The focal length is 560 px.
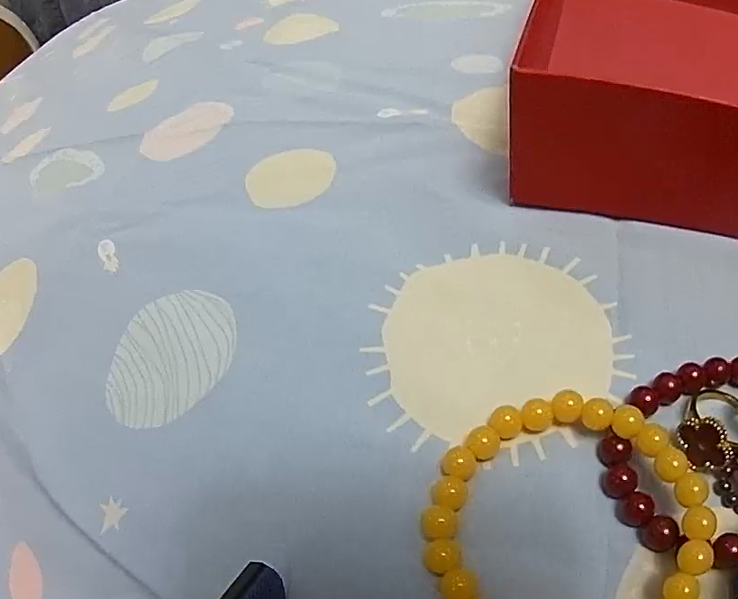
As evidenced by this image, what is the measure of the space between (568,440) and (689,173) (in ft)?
0.283

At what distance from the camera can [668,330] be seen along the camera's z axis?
0.133m

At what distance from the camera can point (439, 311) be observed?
151mm

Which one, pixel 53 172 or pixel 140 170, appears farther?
pixel 53 172

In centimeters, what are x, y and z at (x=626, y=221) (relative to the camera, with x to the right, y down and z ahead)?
(7.9, -2.7, 16.1)

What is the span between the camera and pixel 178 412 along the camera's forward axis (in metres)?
0.146

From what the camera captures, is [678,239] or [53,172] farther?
[53,172]

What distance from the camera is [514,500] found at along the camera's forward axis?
4.47 inches

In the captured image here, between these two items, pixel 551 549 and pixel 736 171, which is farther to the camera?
pixel 736 171

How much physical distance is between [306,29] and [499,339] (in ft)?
0.822

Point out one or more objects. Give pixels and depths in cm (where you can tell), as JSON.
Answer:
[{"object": "empty red box", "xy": [692, 147], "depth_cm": 13.1}, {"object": "dark red bead bracelet", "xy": [728, 369]}, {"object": "yellow bead bracelet", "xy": [455, 535]}, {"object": "blue cloth", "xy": [189, 221], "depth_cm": 20.0}]

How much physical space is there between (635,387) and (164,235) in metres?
0.167

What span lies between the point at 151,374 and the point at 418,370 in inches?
3.16

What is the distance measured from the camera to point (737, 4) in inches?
10.42

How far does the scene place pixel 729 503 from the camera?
0.099m

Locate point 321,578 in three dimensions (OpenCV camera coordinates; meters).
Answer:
(-0.013, 0.060, 0.110)

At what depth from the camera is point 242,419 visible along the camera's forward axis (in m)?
0.141

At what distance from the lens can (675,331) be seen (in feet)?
0.434
